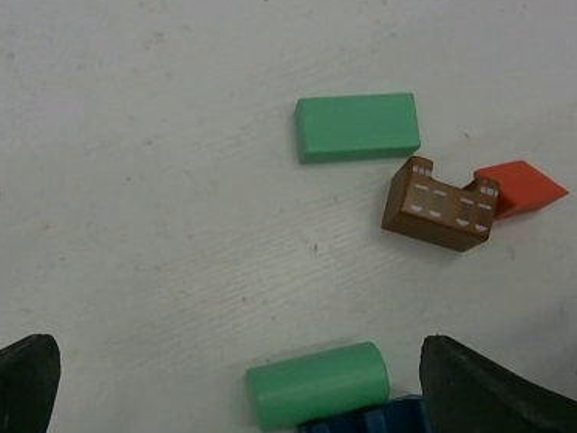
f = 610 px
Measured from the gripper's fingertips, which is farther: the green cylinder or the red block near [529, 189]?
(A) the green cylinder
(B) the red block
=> (B) the red block
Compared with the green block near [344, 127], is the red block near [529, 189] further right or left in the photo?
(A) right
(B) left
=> (A) right
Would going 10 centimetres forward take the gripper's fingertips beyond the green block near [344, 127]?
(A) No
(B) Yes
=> (A) No
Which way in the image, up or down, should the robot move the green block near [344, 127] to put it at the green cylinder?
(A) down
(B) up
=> (A) down
